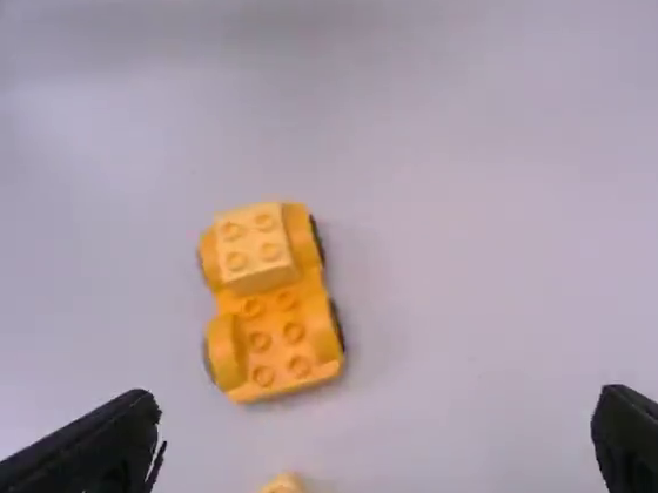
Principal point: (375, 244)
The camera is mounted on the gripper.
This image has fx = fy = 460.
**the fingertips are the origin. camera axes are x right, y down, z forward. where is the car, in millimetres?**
[-44, 5, 113]

